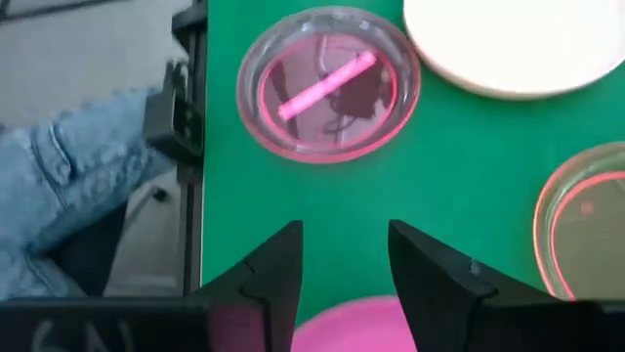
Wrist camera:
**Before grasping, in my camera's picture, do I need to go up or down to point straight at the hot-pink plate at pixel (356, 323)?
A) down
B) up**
A

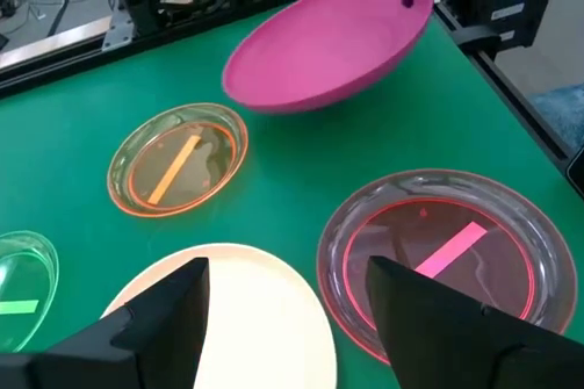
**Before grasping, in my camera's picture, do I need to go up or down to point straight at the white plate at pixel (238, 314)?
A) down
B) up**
A

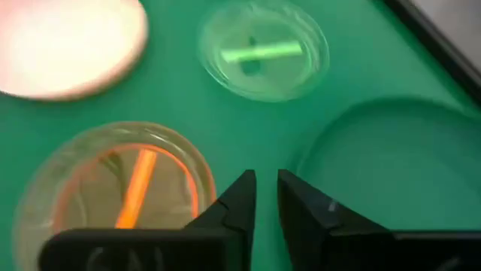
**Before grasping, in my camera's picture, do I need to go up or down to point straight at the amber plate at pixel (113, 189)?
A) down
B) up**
A

